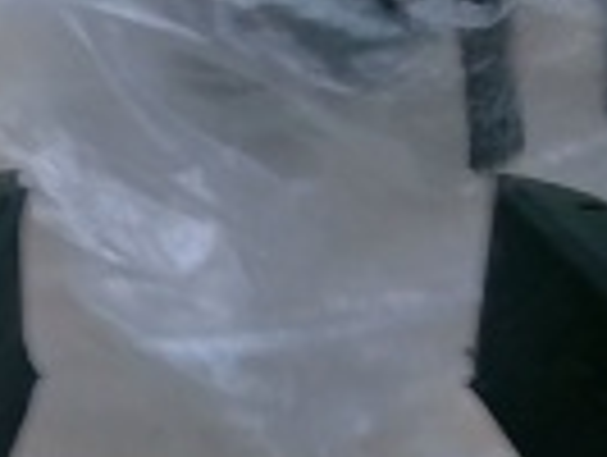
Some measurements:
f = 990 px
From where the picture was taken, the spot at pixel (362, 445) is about 15.1 cm away.
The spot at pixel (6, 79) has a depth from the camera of 13.8 cm.
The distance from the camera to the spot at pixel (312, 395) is 14.5 cm.
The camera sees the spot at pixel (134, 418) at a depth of 14.1 cm.
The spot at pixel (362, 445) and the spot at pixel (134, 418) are 3.5 cm apart.
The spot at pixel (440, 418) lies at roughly 15.0 cm from the camera.
